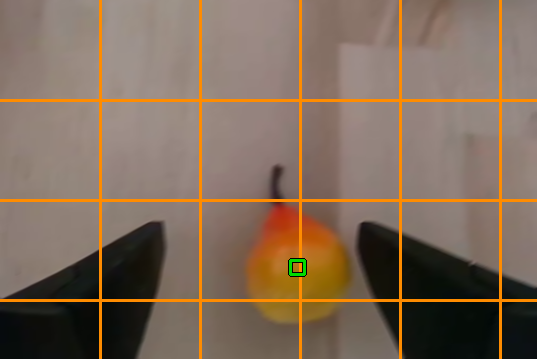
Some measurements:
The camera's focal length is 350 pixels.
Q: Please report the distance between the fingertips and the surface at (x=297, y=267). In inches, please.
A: About 0.7 inches.
